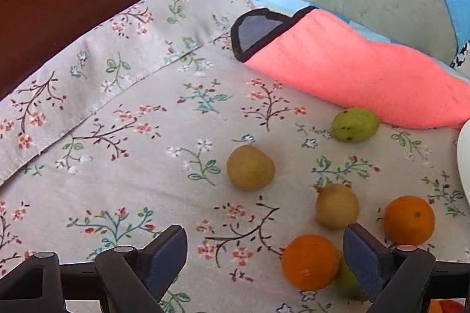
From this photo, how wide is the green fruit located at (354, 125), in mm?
Looks like 26 mm.
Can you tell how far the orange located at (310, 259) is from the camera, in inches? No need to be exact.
Around 7 in.
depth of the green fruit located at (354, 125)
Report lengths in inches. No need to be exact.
Close to 10 in.
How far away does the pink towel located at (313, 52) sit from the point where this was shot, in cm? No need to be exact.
About 31 cm from the camera.
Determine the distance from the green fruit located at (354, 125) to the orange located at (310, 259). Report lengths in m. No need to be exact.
My estimate is 0.12 m.
